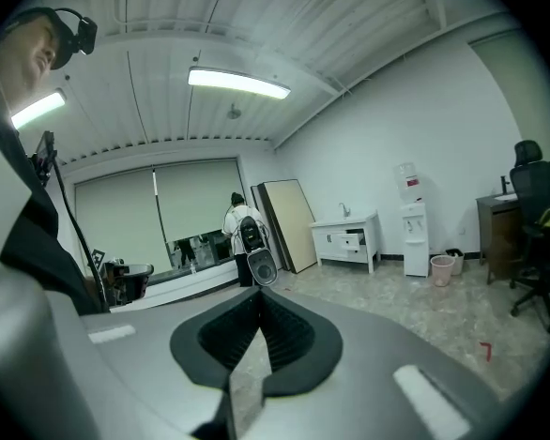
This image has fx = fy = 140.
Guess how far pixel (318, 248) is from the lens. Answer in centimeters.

247.7 cm

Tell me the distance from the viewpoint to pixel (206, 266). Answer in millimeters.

2441 mm

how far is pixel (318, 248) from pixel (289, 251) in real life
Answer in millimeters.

527 mm

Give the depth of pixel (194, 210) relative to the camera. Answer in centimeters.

243.4 cm

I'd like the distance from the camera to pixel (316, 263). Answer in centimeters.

266.3 cm

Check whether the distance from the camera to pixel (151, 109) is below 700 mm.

no

